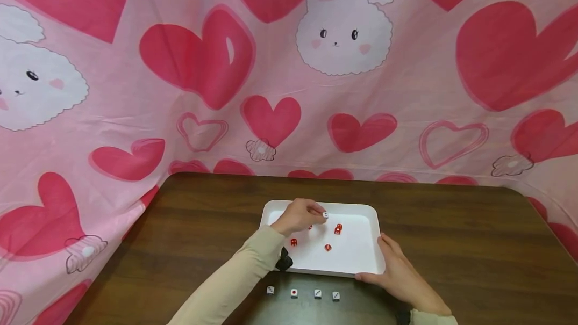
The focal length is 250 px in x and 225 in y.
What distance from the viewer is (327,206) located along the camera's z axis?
620 mm

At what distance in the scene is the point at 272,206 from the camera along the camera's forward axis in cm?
61.6

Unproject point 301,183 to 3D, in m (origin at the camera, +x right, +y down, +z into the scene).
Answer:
(0.037, 0.069, 0.721)

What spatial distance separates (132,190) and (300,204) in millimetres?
413

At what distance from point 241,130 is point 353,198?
0.351m

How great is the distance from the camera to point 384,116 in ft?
1.822

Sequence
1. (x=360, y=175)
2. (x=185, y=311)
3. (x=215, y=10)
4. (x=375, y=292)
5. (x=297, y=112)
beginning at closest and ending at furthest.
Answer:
(x=185, y=311), (x=215, y=10), (x=375, y=292), (x=297, y=112), (x=360, y=175)

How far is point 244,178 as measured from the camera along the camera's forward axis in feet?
2.538

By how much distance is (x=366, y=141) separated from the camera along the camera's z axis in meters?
0.610

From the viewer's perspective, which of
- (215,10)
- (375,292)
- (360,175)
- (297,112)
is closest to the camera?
(215,10)

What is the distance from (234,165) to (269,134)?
18.3 centimetres

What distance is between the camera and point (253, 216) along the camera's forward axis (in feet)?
2.080

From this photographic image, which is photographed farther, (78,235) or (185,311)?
(78,235)

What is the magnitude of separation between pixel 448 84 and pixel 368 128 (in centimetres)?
17.4

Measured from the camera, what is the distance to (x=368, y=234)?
22.76 inches

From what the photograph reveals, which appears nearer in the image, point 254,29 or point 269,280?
point 254,29

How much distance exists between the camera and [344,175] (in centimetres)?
71.6

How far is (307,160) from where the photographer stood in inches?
26.98

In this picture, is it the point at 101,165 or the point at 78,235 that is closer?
the point at 78,235

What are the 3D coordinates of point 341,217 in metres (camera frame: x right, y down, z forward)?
(0.129, 0.148, 0.607)

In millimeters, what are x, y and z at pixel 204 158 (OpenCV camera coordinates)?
(-251, -13, 740)

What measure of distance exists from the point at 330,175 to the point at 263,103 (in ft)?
0.984

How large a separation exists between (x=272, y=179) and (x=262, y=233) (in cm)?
32.2
